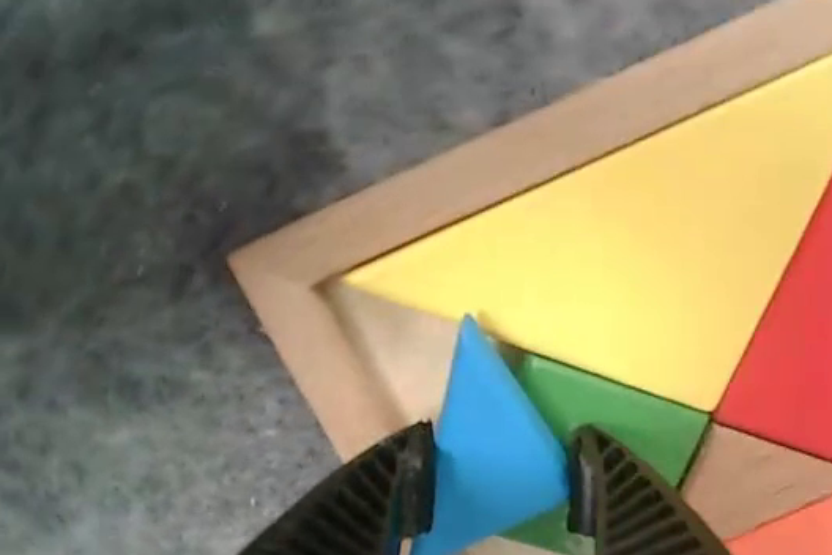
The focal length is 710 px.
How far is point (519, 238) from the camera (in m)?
0.12
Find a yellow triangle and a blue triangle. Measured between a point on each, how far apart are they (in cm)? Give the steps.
Yellow triangle: pixel (645, 256), depth ~ 12.4 cm
Blue triangle: pixel (487, 428), depth ~ 11.8 cm
Difference in the image plane ~ 4.0 cm
Depth difference = 12.4 - 11.8 = 0.6 cm
Straight-line distance = sqrt(difference in the image plane**2 + depth difference**2) = sqrt(4.0**2 + 0.6**2) = 4.0 cm
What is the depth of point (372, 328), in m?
0.13
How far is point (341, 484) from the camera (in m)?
0.10
